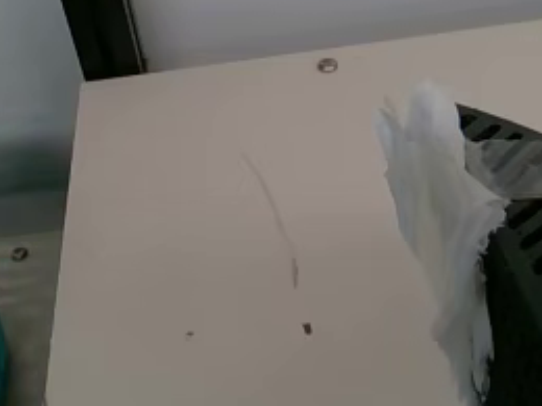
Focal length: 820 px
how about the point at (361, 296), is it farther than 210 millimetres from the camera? Yep.
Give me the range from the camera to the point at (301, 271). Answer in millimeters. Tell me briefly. The point at (301, 271) sits 436 millimetres from the camera.
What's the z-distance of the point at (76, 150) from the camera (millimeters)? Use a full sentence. Judging by eye, the point at (76, 150) is 512 millimetres from the camera.
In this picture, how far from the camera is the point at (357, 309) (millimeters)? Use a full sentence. The distance between the lens and the point at (357, 309) is 418 millimetres.
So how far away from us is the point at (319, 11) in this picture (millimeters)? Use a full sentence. From the viewpoint of this photo, the point at (319, 11) is 602 millimetres away.
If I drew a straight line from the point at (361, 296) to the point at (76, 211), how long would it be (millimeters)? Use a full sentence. The estimated distance from the point at (76, 211) to the point at (361, 296) is 175 millimetres.
